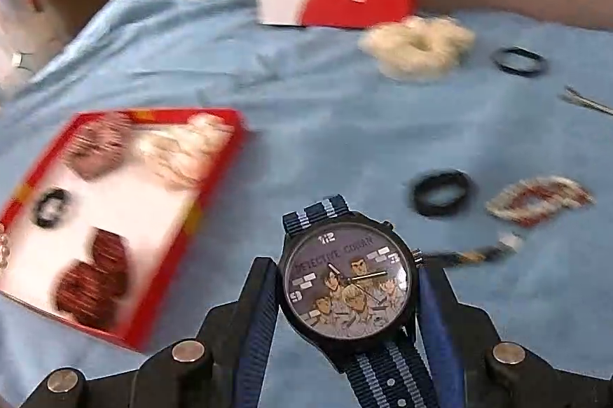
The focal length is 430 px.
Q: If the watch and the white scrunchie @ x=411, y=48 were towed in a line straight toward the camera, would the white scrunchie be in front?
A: no
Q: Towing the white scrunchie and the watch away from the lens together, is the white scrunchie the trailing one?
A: no
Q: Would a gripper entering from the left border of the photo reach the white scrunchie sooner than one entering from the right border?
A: no
